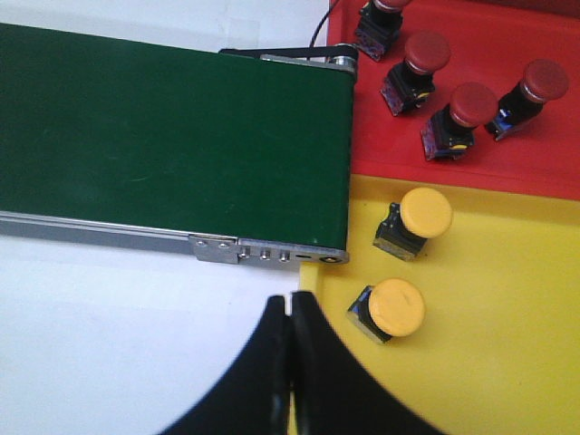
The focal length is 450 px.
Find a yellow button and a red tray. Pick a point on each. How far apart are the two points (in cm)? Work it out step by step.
Yellow button: pixel (395, 303), depth ≈ 29.7 cm
Red tray: pixel (494, 40), depth ≈ 47.4 cm
Difference in the image plane ≈ 28.0 cm
Depth difference = 47.4 - 29.7 = 17.7 cm
Straight-line distance = √(difference in the image plane² + depth difference²) = √(28.0² + 17.7²) = 33.1 cm
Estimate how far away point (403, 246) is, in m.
0.358
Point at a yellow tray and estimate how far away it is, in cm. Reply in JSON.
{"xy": [488, 366], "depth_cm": 35.9}
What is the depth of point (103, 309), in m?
0.351
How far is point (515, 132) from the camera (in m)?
0.434
